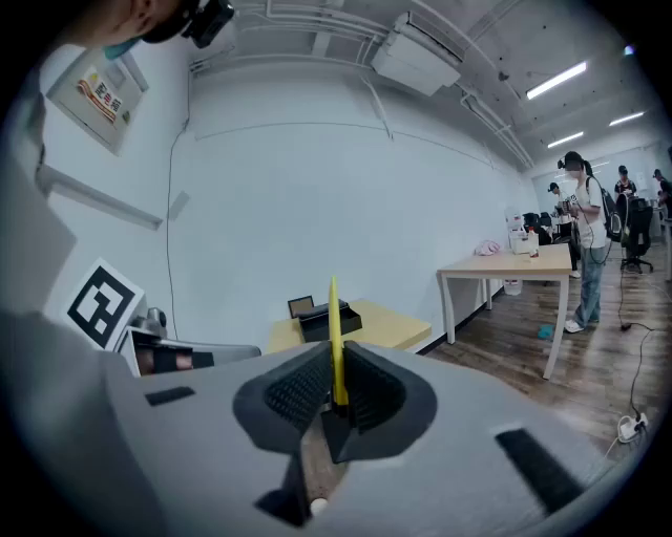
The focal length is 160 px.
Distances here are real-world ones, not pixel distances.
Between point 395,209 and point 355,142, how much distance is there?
66.3cm

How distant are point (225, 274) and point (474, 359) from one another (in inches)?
75.69

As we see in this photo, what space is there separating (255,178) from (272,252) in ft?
1.697

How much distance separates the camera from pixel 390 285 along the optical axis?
3.738 feet

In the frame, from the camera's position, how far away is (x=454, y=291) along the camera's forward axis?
1.336m

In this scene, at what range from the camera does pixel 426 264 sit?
4.115 feet

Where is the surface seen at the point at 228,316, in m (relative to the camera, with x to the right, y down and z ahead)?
(-0.652, 0.308, 0.821)

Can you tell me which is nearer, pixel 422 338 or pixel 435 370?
pixel 435 370

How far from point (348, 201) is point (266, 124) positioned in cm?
91.4

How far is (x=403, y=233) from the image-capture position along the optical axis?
120.0 cm

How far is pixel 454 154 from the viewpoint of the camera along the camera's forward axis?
5.023 feet

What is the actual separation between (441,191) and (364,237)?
1083mm

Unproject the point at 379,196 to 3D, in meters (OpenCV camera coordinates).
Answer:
(0.331, -0.534, 1.158)

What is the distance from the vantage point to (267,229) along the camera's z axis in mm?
926

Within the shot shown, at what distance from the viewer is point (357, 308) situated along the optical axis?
0.874 meters

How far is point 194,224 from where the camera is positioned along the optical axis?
791mm

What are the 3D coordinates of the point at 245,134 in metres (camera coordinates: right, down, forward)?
(-0.686, -0.975, 0.887)

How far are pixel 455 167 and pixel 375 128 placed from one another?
1144 mm

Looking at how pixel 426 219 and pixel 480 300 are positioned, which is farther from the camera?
pixel 480 300

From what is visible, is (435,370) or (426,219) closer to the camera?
(435,370)

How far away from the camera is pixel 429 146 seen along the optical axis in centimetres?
139.6

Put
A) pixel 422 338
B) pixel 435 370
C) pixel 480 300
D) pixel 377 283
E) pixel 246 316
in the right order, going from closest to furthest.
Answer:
pixel 435 370
pixel 422 338
pixel 246 316
pixel 377 283
pixel 480 300

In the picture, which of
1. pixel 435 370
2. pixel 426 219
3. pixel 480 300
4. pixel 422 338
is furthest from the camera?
pixel 480 300
